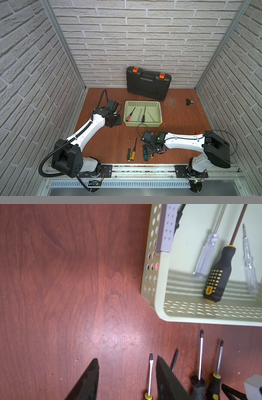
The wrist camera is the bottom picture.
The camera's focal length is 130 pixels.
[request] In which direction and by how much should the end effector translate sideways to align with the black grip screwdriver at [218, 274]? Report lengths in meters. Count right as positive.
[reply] 0.15
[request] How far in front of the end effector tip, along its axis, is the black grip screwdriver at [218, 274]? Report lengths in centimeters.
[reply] 14
